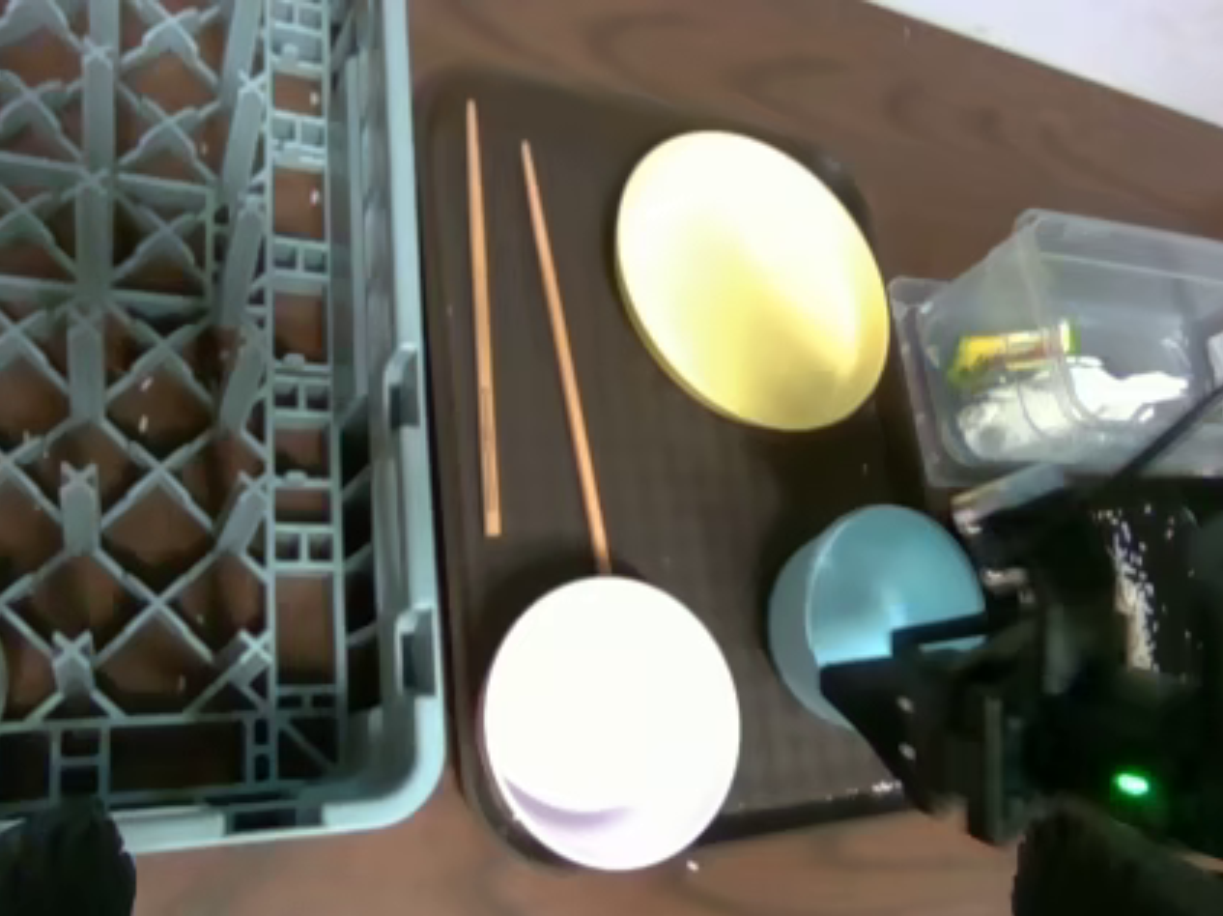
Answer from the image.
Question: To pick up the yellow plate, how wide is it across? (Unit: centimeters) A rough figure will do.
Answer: Somewhere near 19 centimetres.

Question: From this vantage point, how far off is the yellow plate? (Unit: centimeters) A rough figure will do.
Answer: Roughly 55 centimetres.

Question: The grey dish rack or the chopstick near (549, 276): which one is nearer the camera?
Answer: The grey dish rack is in front.

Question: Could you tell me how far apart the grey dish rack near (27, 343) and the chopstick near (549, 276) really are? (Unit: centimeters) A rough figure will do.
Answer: It's about 24 centimetres.

